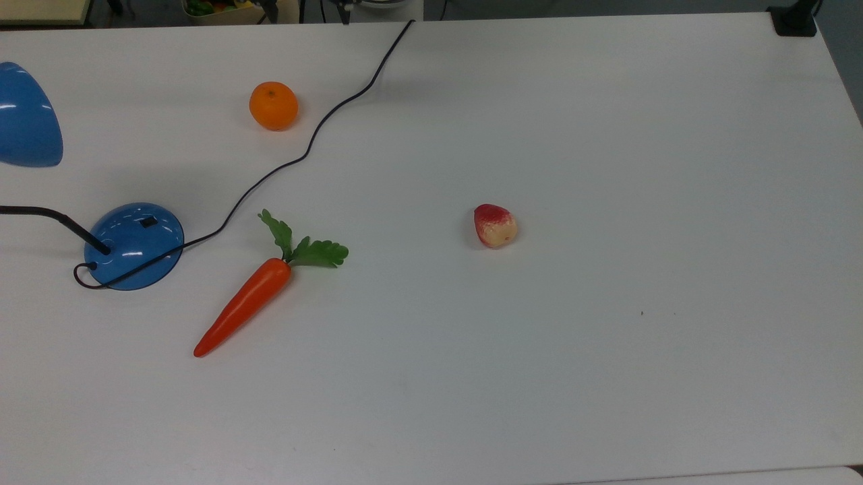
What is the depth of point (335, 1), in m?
0.709
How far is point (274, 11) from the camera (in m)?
0.755
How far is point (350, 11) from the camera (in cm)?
73.6
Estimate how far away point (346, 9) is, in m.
0.731
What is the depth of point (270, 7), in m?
0.737
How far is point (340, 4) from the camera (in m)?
0.713
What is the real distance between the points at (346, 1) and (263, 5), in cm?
10.4
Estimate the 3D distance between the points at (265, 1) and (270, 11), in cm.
2.3
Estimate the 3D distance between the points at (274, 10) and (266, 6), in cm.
2.7
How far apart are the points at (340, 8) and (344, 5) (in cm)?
1.0
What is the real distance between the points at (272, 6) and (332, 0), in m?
0.091
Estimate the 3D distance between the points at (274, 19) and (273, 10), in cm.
1.2
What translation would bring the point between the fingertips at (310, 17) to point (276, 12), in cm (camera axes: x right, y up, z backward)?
-4.3, 0.5, 0.3
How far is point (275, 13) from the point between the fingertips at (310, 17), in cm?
4.3
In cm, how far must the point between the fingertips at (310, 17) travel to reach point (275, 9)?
4.4
